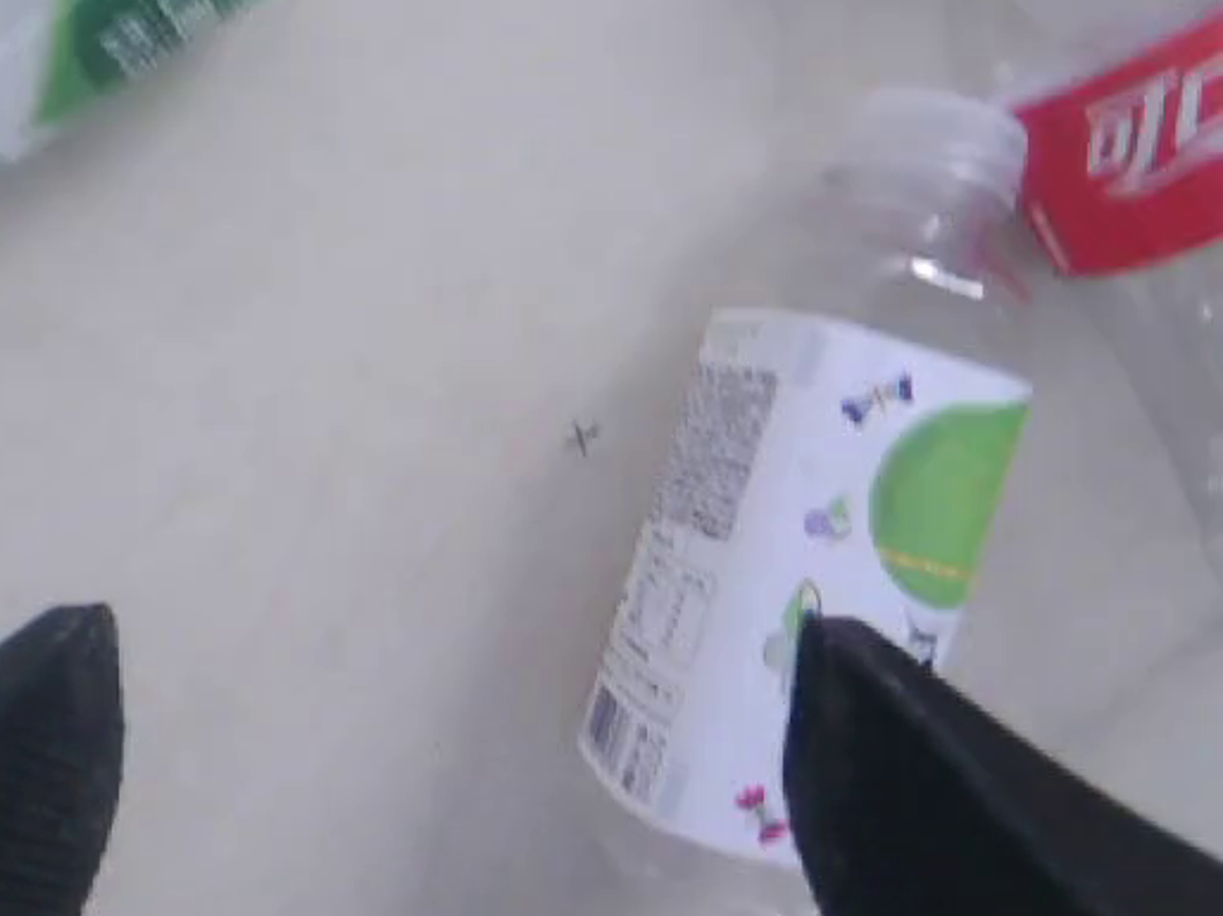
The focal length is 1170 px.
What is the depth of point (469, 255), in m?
0.283
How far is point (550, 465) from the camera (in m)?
0.288
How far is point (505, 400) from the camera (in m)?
0.286
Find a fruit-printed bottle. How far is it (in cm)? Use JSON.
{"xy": [819, 557], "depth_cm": 23.5}
